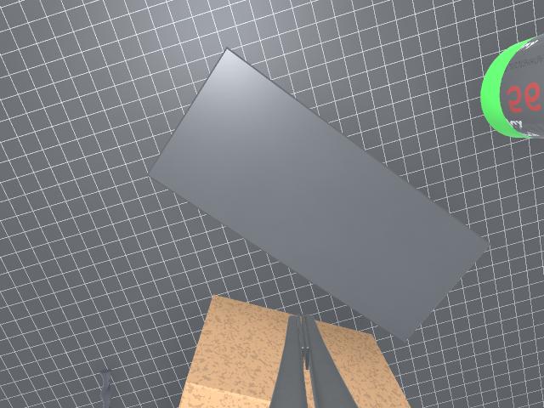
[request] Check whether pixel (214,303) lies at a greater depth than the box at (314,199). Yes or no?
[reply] Yes.
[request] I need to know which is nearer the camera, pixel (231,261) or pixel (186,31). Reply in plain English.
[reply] That's pixel (186,31).
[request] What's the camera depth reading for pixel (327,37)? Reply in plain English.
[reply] I'd estimate 17.2 centimetres.
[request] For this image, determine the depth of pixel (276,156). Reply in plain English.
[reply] 15.0 centimetres, roughly.
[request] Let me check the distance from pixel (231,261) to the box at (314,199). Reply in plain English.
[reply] Straight line: 7.3 centimetres.
